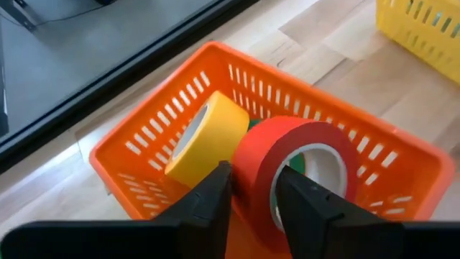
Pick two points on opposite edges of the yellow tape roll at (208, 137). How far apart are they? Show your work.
Actual size ≈ 5.8 cm
Edges: (184, 183), (234, 103)
Size in the image = sqrt((234 - 184)^2 + (183 - 103)^2) = 94 px
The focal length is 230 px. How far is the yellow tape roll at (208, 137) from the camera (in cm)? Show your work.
Depth = focal length * actual size / size in the image = 230 * 5.8 / 94 = 14.2 cm
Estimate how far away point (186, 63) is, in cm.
16.1
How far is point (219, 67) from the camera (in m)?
0.172
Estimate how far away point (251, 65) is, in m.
0.149
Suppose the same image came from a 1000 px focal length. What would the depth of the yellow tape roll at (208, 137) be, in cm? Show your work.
Depth = focal length * actual size / size in the image = 1000 * 5.8 / 94 = 61.7 cm
